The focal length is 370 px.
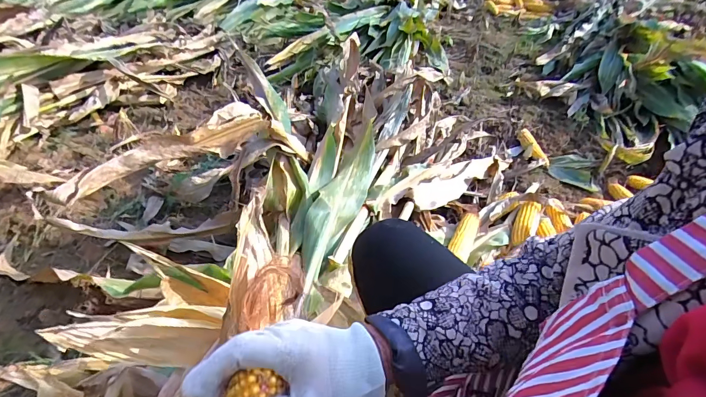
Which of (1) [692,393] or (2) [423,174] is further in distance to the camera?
(2) [423,174]

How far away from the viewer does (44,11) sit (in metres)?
1.88

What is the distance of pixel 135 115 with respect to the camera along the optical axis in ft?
4.84

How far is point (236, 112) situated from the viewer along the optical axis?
0.68 m

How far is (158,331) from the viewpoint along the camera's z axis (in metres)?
0.38

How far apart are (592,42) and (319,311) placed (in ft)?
7.90

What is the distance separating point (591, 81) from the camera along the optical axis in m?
1.88

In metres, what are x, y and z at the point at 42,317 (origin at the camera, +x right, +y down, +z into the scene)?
(-0.665, 0.254, 0.792)

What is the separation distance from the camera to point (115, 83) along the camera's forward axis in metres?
1.44

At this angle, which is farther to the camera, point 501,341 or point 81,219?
point 81,219

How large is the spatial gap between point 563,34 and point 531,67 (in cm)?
53.0

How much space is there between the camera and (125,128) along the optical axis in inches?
51.24

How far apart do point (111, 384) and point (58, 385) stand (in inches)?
2.32

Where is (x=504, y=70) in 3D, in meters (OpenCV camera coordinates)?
(0.888, -0.754, 2.168)

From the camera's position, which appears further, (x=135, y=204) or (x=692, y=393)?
(x=135, y=204)

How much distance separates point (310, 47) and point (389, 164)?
98.9 centimetres

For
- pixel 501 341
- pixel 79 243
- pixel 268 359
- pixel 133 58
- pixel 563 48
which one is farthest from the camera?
pixel 563 48

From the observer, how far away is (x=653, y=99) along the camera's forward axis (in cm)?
163.0

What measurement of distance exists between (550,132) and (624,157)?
290mm

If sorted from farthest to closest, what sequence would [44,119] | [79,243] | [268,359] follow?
[44,119]
[79,243]
[268,359]

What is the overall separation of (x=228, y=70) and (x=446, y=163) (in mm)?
1237

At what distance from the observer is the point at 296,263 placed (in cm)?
70.6

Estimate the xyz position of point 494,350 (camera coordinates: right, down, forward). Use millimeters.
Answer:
(129, 139, 338)
